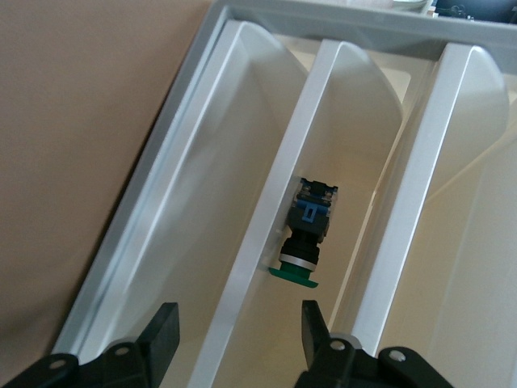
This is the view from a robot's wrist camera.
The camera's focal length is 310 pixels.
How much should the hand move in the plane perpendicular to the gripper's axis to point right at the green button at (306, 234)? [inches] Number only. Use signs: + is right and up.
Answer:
1.7, 1.1
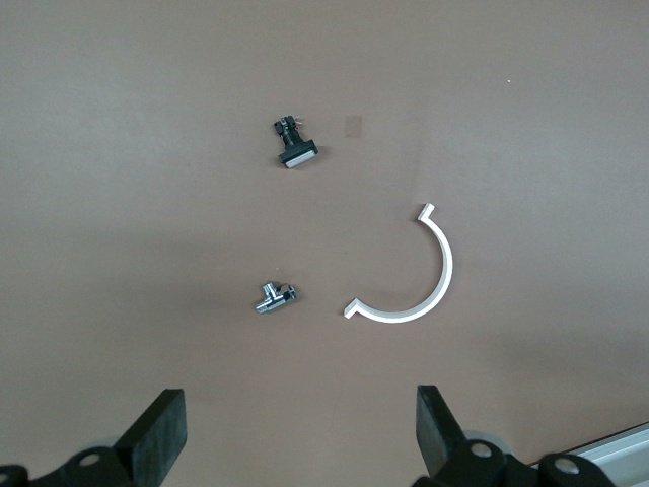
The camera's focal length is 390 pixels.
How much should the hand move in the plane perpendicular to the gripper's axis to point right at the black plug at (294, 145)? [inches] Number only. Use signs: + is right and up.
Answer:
-1.3, 6.5
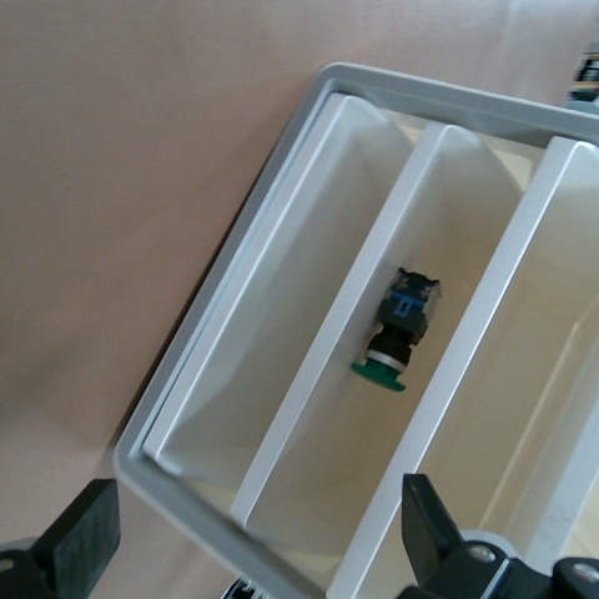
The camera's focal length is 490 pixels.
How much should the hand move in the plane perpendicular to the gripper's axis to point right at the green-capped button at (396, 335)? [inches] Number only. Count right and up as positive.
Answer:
3.1, 1.1
